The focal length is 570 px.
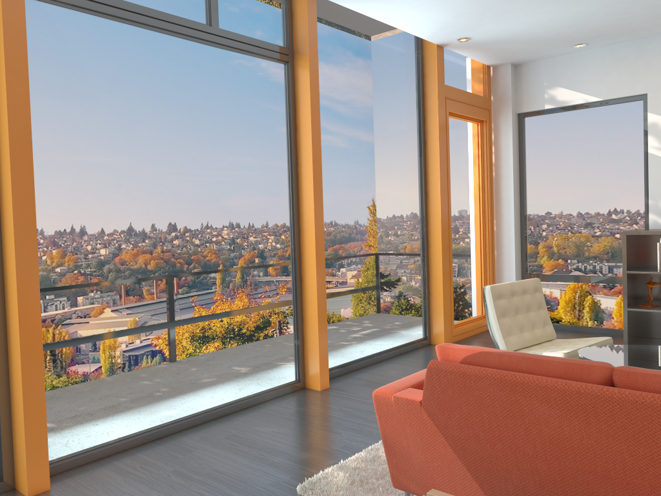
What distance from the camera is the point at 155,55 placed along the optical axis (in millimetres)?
3678

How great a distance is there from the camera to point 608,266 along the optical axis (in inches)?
250

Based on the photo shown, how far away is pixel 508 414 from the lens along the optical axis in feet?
6.59

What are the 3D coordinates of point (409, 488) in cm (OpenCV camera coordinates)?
(33, 103, 241)

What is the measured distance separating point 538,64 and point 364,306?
3.67m

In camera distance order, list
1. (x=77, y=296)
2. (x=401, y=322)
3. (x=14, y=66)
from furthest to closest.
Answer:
(x=401, y=322), (x=77, y=296), (x=14, y=66)

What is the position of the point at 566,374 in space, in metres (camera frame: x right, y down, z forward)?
(0.79, 0.44, 1.92)

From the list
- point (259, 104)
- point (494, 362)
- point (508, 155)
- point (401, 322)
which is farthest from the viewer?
point (508, 155)

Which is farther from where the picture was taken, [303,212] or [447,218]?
[447,218]

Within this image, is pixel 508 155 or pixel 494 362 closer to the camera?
pixel 494 362

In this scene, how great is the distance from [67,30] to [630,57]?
18.0 feet

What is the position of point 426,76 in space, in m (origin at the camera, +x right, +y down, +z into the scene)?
(1.01, -1.75, 6.03)

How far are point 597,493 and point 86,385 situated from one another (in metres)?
2.72

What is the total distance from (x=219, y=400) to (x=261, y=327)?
0.61 meters

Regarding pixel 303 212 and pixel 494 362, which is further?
pixel 303 212

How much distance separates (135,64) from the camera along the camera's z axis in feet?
11.7

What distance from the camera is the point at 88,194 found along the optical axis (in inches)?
132

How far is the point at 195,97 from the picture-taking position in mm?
3914

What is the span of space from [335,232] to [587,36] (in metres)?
3.37

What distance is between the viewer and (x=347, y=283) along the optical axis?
5141 mm

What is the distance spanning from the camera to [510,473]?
2.06 meters

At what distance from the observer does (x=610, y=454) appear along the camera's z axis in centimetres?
180

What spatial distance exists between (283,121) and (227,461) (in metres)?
2.56
